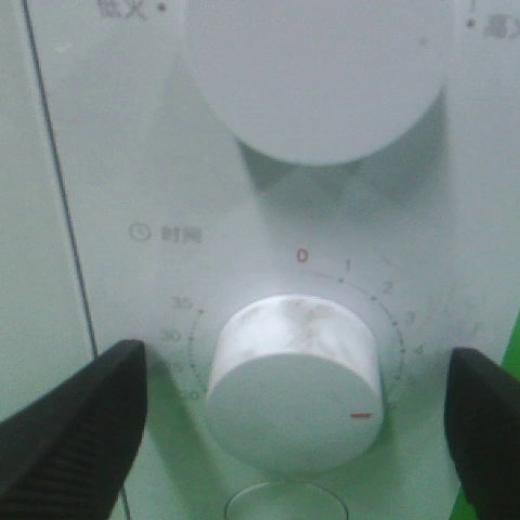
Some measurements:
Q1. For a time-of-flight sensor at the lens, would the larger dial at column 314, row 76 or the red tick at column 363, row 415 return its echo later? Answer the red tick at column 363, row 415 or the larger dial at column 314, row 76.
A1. the red tick

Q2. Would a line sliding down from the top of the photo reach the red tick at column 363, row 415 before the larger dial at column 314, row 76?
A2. no

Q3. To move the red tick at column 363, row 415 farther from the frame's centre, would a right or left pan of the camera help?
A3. left

